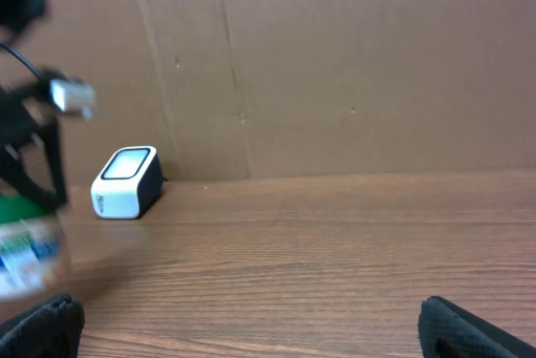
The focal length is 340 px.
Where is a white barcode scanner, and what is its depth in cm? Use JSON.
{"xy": [126, 189], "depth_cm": 55.4}
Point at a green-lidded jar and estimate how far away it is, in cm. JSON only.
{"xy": [21, 255], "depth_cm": 27.0}
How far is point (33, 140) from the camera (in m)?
0.267
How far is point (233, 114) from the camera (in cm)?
62.2
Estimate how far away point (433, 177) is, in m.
0.563
